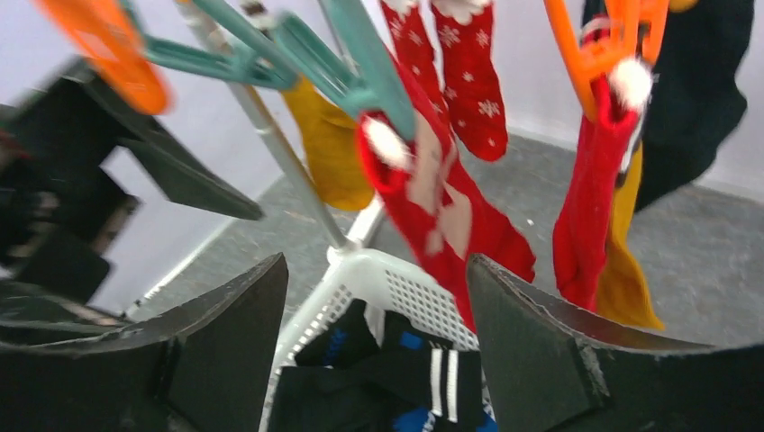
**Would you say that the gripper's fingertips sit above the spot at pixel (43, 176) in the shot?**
no

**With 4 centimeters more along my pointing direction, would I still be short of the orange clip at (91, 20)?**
yes

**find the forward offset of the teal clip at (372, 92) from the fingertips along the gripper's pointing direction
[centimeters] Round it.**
3 centimeters

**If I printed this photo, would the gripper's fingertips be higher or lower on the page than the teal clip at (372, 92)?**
lower

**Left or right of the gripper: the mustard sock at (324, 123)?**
left

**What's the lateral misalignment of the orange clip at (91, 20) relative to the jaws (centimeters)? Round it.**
left: 11 centimeters

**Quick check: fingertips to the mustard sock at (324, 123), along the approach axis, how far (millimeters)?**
252 millimeters

